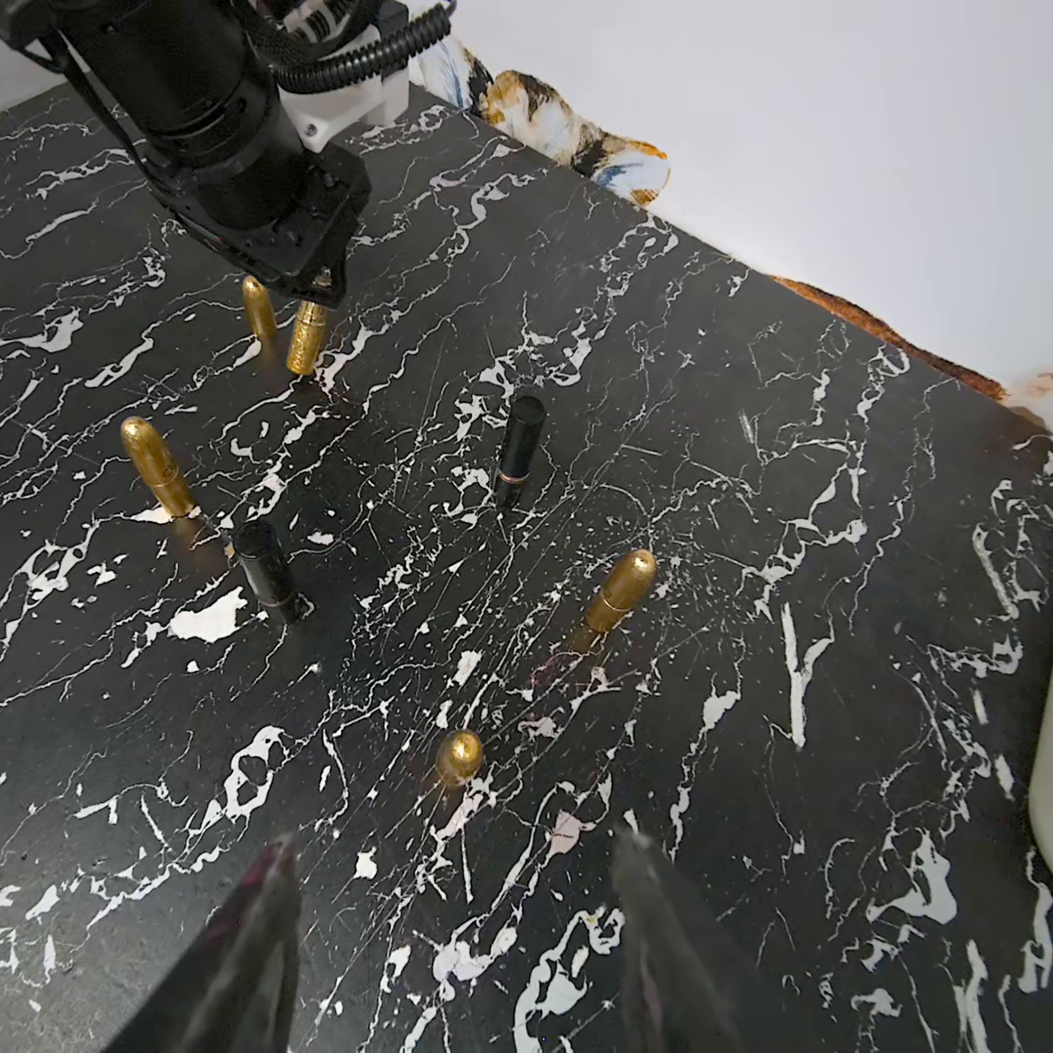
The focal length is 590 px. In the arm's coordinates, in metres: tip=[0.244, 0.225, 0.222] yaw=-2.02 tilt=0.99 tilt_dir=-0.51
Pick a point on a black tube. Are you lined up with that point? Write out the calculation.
Black tube: at (527, 414)
Where the gripper would land if lowered vertically: (428, 887)
Offset right in the image ≈ 0.042 m
Offset up in the image ≈ 0.205 m
Image right, in the arm's axes = (cos(yaw), sin(yaw)) = (cos(-2.02), sin(-2.02)) = (-0.434, -0.901)
Image up, in the arm's axes = (-sin(yaw), cos(yaw)) = (0.901, -0.434)
Move = offset right × image right + offset up × image up = 0.042 × (-0.434, -0.901) + 0.205 × (0.901, -0.434) = (0.166, -0.127) m
New position = tip + move = (0.244, 0.225) + (0.166, -0.127) = (0.410, 0.098) m
Length of the move = √(0.166² + (-0.127)²) = 0.209 m
Lined up (within 0.02 m)? 0.209 ≥ 0.02, so no
